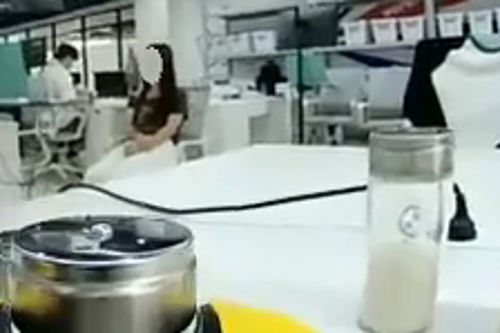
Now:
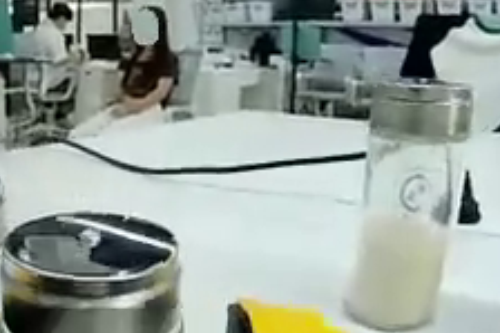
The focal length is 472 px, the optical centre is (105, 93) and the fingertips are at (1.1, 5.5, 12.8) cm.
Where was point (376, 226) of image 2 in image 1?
[379, 252]
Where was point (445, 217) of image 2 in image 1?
[438, 240]
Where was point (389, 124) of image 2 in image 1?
[384, 168]
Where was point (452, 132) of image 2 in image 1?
[438, 173]
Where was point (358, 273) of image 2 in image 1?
[366, 292]
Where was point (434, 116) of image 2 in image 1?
[422, 161]
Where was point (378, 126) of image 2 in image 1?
[375, 169]
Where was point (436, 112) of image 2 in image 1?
[423, 158]
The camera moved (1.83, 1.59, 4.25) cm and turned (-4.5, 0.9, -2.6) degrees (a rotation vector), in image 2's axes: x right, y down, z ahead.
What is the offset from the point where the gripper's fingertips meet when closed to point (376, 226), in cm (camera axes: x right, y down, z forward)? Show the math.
In image 1: (379, 252)
Lens distortion: too large to triangulate
Depth by eye ≈ 19.2 cm
Right of the camera ≈ 12.9 cm
Down from the camera ≈ 6.3 cm
Offset = (right, down, depth) - fingertips = (12.9, 6.3, 19.2) - (1.1, 5.5, 12.8) = (11.8, 0.8, 6.4) cm
Would closing now pinch that exact spot? no
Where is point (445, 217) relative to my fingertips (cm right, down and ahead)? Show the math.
In image 1: (438, 240)
Lens distortion: too large to triangulate
Depth by eye ≈ 17.3 cm
Right of the camera ≈ 15.9 cm
Down from the camera ≈ 5.8 cm
Offset = (right, down, depth) - fingertips = (15.9, 5.8, 17.3) - (1.1, 5.5, 12.8) = (14.8, 0.3, 4.5) cm
Would closing now pinch that exact spot? no
